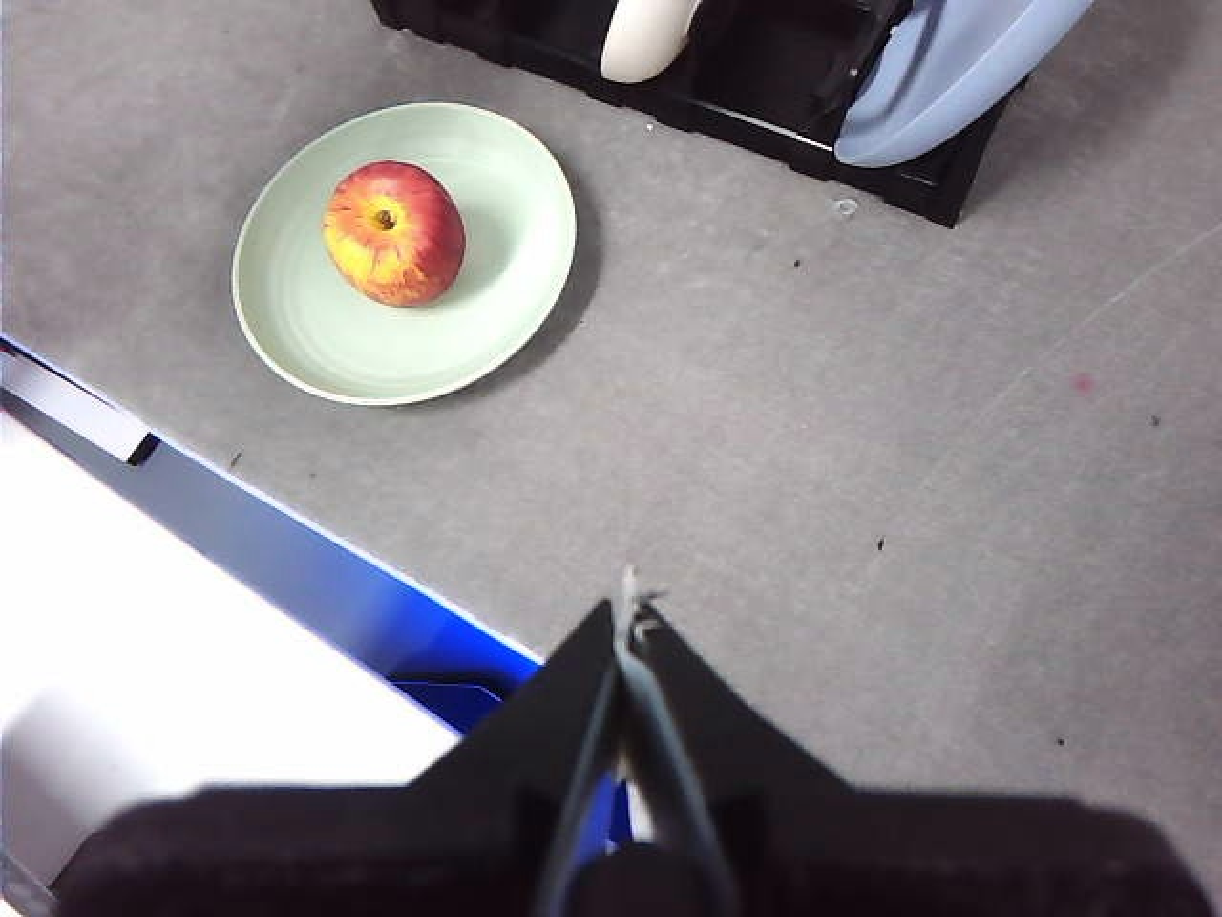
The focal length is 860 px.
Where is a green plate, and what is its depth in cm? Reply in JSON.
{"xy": [487, 249], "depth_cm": 50.7}
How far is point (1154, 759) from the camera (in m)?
0.373
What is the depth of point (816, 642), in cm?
40.7
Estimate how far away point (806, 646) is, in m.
0.408
